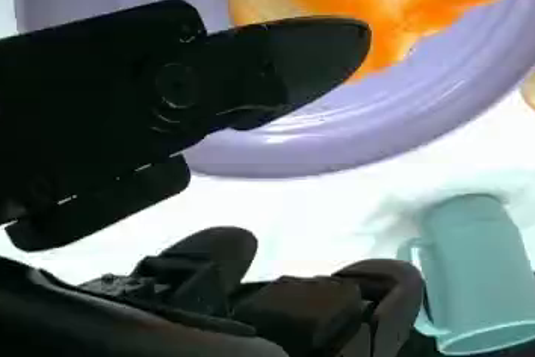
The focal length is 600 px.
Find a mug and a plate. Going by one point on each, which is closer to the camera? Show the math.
Mug: pixel (473, 280), depth ≈ 38.9 cm
Plate: pixel (322, 144), depth ≈ 29.6 cm
Depths: 29.6 < 38.9
Closer: plate
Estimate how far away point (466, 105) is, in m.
0.273
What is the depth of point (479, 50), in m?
0.255
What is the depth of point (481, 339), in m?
0.413
